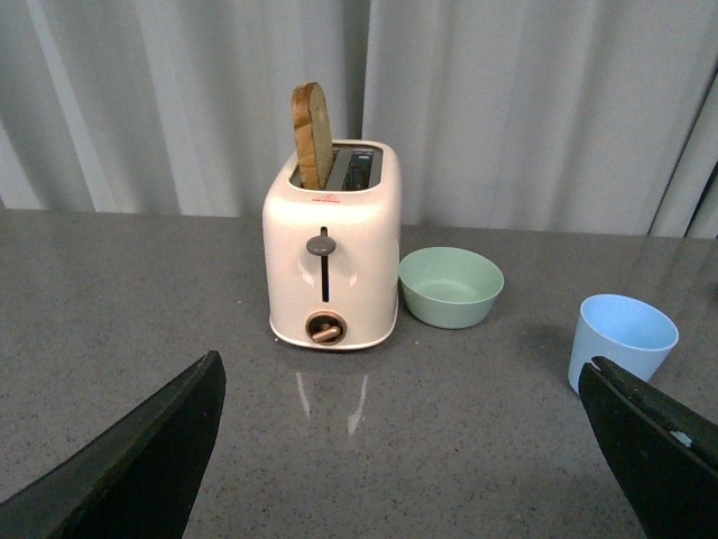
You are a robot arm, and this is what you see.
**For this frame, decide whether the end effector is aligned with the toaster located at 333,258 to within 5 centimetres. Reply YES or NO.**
NO.

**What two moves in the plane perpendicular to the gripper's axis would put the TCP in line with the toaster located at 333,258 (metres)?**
It's 0.030 metres to the left and 0.111 metres down.

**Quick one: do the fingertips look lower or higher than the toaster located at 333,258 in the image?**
In the image, the fingertips appear lower than the toaster located at 333,258.

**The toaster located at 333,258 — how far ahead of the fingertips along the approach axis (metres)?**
The toaster located at 333,258 is 0.264 metres ahead.

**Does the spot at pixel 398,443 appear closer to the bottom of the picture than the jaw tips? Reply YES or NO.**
YES.

